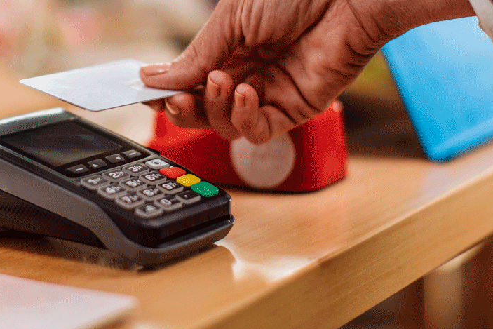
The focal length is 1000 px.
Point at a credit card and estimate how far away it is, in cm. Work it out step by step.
Pixel: (99, 85)
Endpoints: (19, 81), (181, 92)
Size in the image = √((181 − 19)² + (92 − 81)²) = 162 px
Actual size ≈ 7.8 cm
Distance = focal length × actual size / size in the image = 1000 × 7.8 / 162 = 48.1 cm
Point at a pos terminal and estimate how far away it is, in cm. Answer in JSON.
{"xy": [66, 188], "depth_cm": 43.4}
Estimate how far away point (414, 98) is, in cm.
57.5
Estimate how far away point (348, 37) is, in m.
0.516
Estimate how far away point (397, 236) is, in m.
0.473
